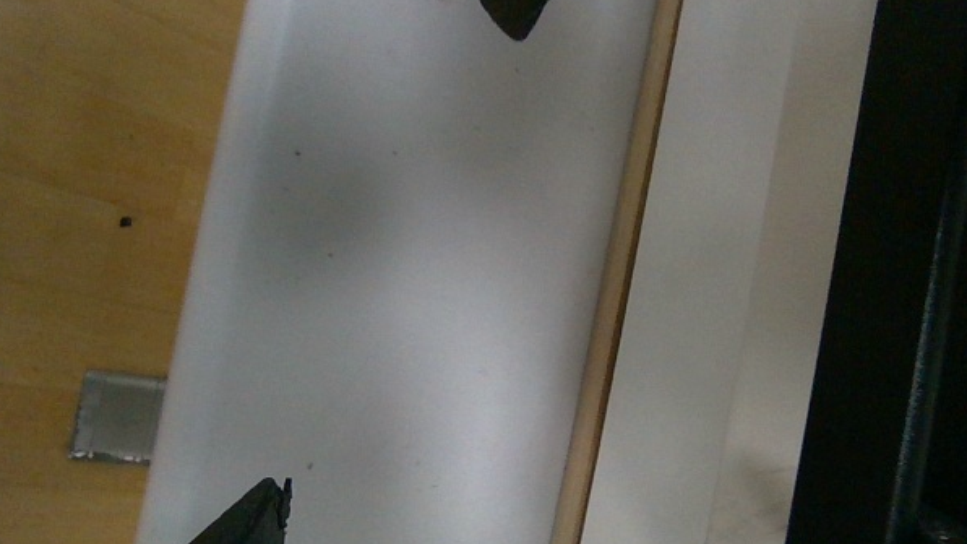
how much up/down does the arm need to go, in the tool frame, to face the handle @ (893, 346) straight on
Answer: Up: 2.9 cm.
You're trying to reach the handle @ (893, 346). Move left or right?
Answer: Right.
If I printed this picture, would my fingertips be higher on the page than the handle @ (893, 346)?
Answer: No.
